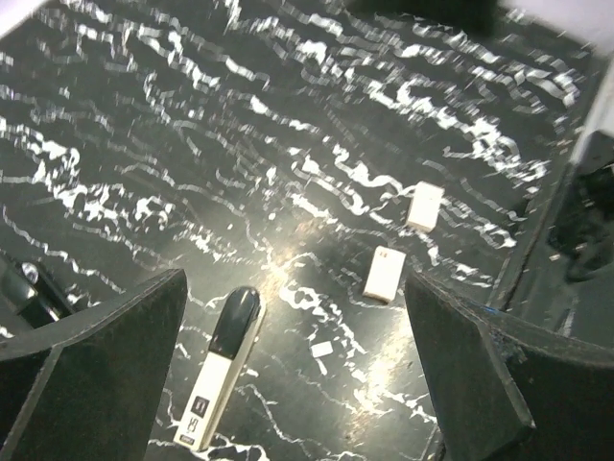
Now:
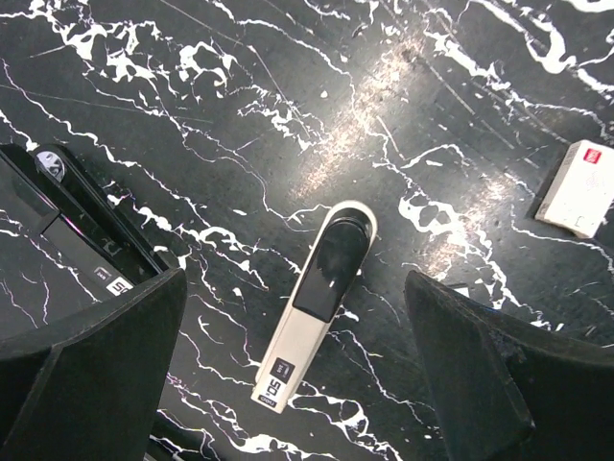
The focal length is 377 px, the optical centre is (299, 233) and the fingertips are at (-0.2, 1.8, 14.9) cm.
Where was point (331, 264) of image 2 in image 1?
[233, 315]
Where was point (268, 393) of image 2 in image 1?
[188, 431]
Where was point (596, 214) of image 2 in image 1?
[393, 288]
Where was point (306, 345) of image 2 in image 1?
[218, 381]
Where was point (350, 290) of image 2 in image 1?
[250, 353]
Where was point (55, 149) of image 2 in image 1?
[31, 263]
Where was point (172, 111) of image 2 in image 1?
[127, 238]
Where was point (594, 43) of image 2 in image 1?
[375, 200]
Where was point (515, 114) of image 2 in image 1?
[342, 236]
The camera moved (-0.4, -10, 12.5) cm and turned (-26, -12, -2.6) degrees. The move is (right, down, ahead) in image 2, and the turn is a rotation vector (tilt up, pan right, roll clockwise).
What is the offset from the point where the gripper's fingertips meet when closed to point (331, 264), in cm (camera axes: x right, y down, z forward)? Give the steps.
Match in image 1: (233, 315)
Lens distortion: small
With the camera's turn undone = (233, 315) rotated by (26, 12, 2.6) degrees = (314, 139)
Parallax in y = 139 - 264 = -125 px
Pixels from centre = 139 - 233 = -94 px
Depth = (focal length * move down - pixels from centre * move ahead) / parallax = (377 * (-10) - (-94) * 12.5) / (-125) = (-3770 - (-1175)) / (-125) = -2595 / (-125) = 20.8 cm
Right of the camera = (x - centre x) * depth / focal length = (331 - 299) * 20.8 / 377 = 1.8 cm
Down from the camera = (y - centre y) * depth / focal length = (264 - 233) * 20.8 / 377 = 1.7 cm
Offset = (right, down, depth) - fingertips = (1.8, 1.7, 20.8) - (-0.2, 1.8, 14.9) = (2.0, -0.1, 5.9) cm
Between the fingers? no
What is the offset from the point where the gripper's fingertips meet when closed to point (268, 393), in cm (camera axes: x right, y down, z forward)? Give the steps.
Match in image 1: (188, 431)
Lens distortion: small
With the camera's turn undone = (188, 431) rotated by (26, 12, 2.6) degrees = (275, 238)
Parallax in y = 238 - 393 = -155 px
Pixels from centre = 238 - 233 = 5 px
Depth = (focal length * move down - pixels from centre * move ahead) / parallax = (377 * (-10) - 5 * 12.5) / (-155) = (-3770 - 62.5) / (-155) = -3832.5 / (-155) = 24.7 cm
Right of the camera = (x - centre x) * depth / focal length = (268 - 299) * 24.7 / 377 = -2.0 cm
Down from the camera = (y - centre y) * depth / focal length = (393 - 233) * 24.7 / 377 = 10.5 cm
Offset = (right, down, depth) - fingertips = (-2.0, 10.5, 24.7) - (-0.2, 1.8, 14.9) = (-1.8, 8.7, 9.8) cm
Between the fingers? no
